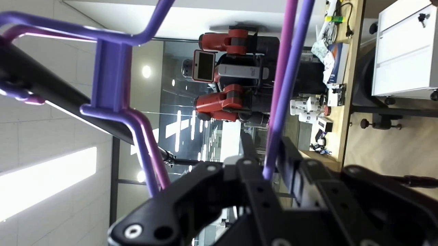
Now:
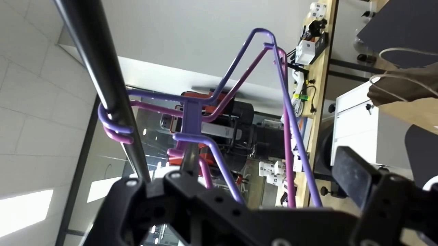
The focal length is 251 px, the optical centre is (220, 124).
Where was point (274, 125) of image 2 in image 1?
[304, 58]
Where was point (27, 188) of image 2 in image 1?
[72, 147]
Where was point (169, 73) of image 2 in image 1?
[182, 15]
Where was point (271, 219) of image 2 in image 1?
on the gripper
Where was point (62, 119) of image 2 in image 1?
[88, 80]
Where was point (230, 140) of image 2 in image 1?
[257, 81]
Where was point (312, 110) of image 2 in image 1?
[348, 34]
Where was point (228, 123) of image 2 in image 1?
[253, 62]
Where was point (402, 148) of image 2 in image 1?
out of view
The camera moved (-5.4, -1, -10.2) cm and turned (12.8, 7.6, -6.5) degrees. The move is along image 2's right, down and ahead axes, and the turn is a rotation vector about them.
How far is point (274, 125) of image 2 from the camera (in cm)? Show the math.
Same point in image 1: (304, 58)
Lens distortion: small
Without the rotation = (304, 58) rotated by (-12.8, -7.6, 6.5) degrees = (270, 124)
Shift in x = 270 − 274 = -4 px, too small to triangulate
Depth by eye ≈ 206.6 cm
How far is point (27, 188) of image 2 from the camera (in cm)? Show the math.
Same point in image 1: (72, 147)
Lens distortion: small
Without the rotation = (72, 147) rotated by (-12.8, -7.6, 6.5) degrees = (10, 189)
Shift in x = 10 − 27 = -17 px
Pixels from centre = 10 − 220 = -210 px
Depth = (focal length × move right − pixels from centre × move ahead) / shift = (251 × (-5.4) − (-210) × (-10.2)) / (-17) = (-1355.4 − 2142) / (-17) = -3497.4 / (-17) = 205.7 cm
